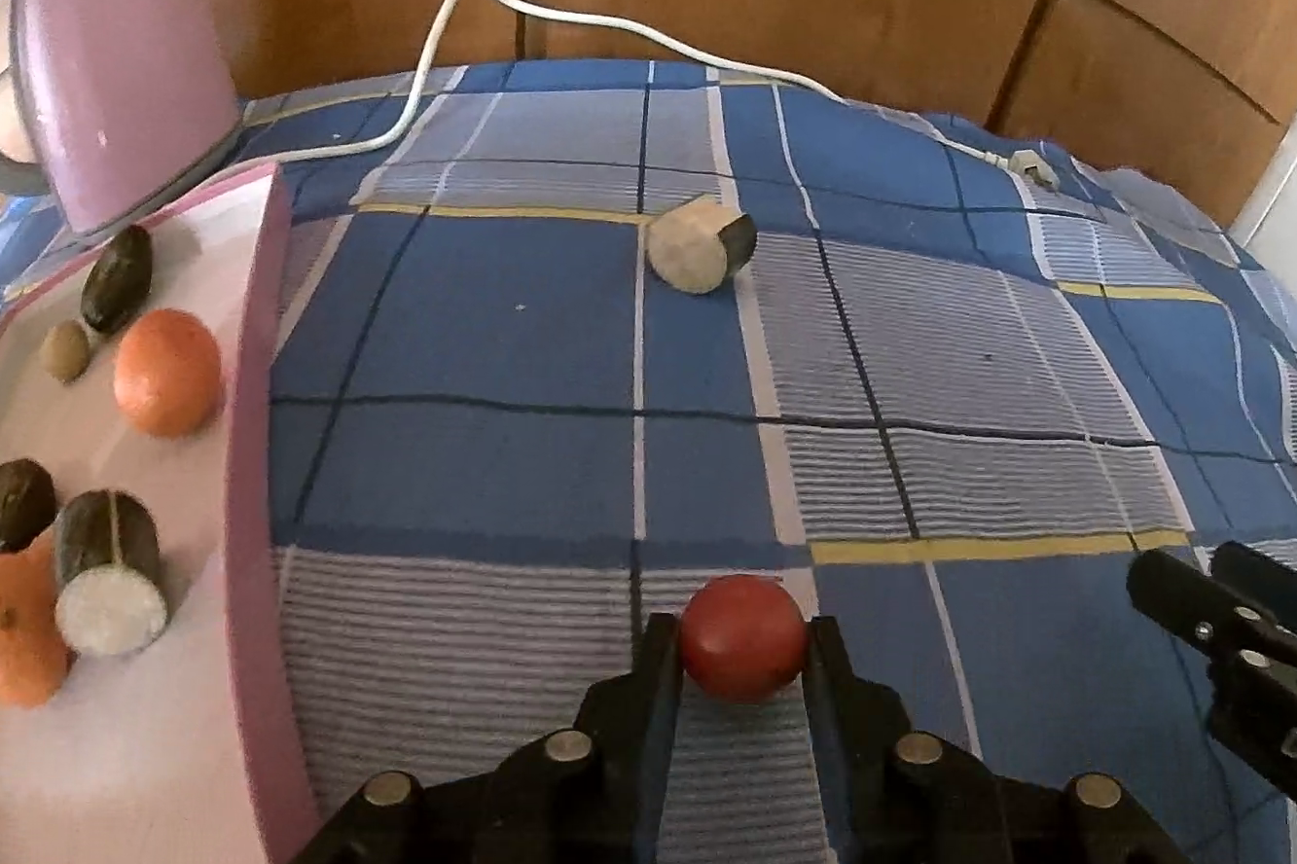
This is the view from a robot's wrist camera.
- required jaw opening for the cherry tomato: 2.4 cm
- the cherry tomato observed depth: 10.6 cm
